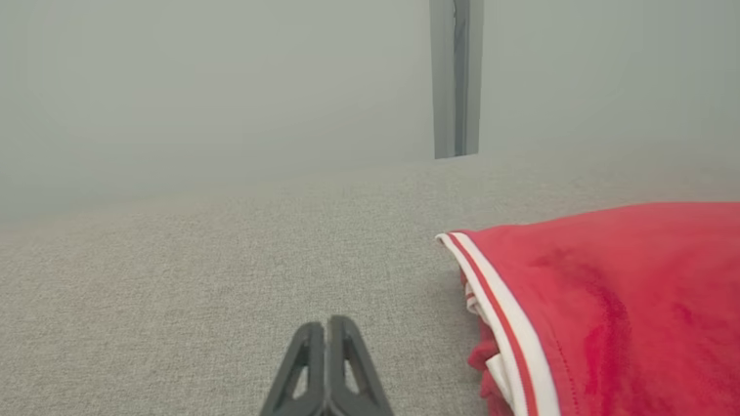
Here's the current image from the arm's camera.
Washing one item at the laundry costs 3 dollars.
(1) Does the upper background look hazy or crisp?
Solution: Hazy
(2) How much distance separates the camera from the garment at pixel x=701, y=389? Use cm.
Solution: about 16.5 cm
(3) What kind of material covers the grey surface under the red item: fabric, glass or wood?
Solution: Fabric
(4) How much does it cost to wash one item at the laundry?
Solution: It costs 3 dollars to wash one item.
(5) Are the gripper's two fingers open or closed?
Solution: Closed
(6) Distance from the garment at pixel x=701, y=389 to the spot at pixel x=380, y=251? Use cm.
Solution: about 18.2 cm
(7) Estimate the distance from the camera to the spot at pixel x=343, y=226. Use cm.
Solution: about 34.4 cm
